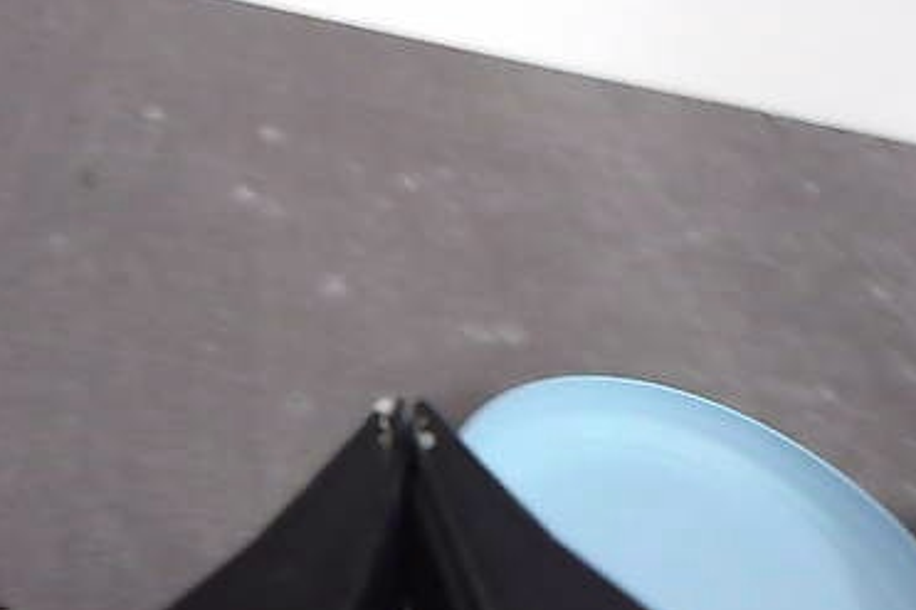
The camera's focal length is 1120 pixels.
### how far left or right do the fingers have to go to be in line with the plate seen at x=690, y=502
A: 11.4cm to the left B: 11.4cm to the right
B

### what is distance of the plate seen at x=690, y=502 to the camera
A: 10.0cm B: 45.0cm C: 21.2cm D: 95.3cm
B

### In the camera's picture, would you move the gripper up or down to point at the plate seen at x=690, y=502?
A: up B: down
B

